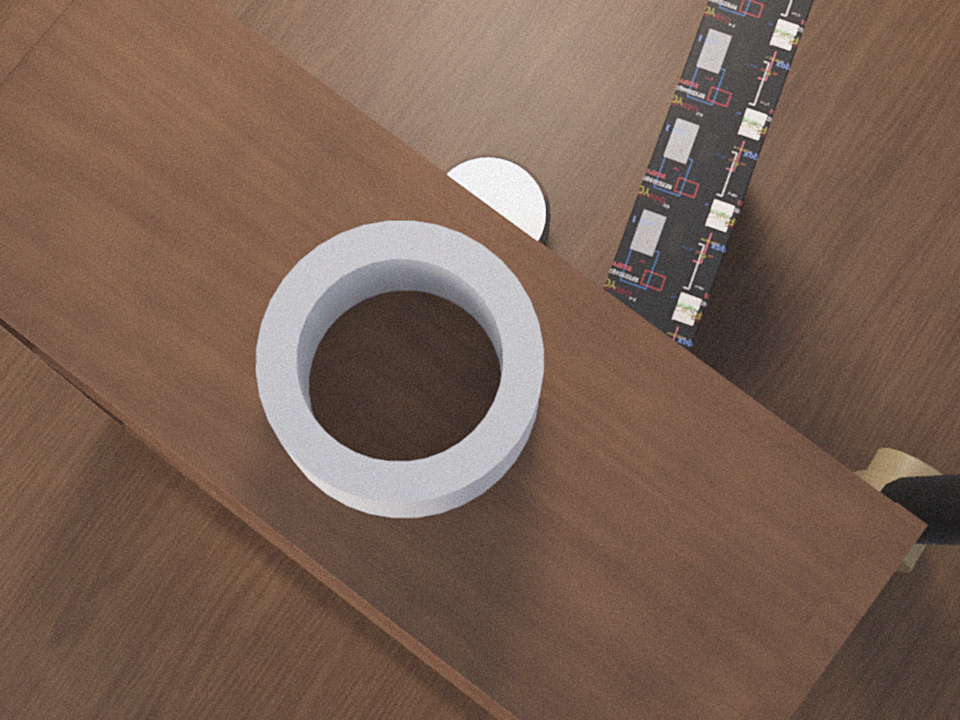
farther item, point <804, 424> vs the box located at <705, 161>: point <804, 424>
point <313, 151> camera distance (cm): 72.0
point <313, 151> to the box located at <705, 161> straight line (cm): 28.8
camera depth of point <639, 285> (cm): 92.6
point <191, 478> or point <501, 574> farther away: point <191, 478>
